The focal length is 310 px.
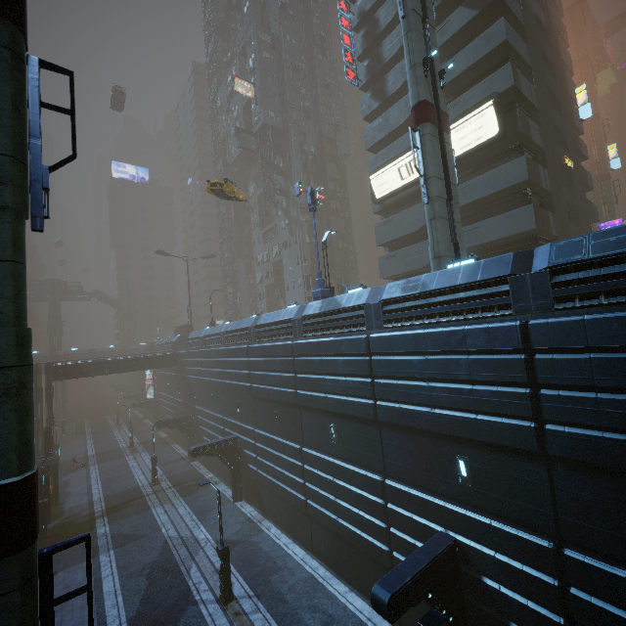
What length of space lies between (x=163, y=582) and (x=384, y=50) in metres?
40.4

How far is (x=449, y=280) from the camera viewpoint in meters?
11.2

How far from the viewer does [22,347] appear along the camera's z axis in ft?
17.2

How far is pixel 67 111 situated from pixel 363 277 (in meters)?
71.9

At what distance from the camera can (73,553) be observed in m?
19.7

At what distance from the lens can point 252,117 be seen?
45.4 m

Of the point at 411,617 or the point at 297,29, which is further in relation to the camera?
the point at 297,29

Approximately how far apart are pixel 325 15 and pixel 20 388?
7120cm

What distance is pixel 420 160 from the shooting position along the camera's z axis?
14.0 m

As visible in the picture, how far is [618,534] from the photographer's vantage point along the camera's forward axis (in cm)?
746

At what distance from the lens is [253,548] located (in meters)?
18.5

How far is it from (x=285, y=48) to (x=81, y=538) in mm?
57561

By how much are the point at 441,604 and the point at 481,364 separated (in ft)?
25.4

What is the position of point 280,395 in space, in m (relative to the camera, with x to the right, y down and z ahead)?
(-2.03, 5.12, 19.41)

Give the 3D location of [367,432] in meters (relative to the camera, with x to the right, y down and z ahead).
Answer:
(2.41, 5.32, 13.90)

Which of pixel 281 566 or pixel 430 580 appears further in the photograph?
pixel 281 566

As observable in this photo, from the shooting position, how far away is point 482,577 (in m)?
9.88

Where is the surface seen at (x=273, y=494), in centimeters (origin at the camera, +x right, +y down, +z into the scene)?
(-264, 1210, 2088)

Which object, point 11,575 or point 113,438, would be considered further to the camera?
point 113,438

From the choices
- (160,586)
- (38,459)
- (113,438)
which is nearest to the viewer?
(160,586)

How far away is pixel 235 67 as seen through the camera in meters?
50.1

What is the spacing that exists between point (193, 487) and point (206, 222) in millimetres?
60592

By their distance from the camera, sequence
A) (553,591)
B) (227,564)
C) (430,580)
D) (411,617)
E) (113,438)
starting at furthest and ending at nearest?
(113,438)
(227,564)
(411,617)
(430,580)
(553,591)
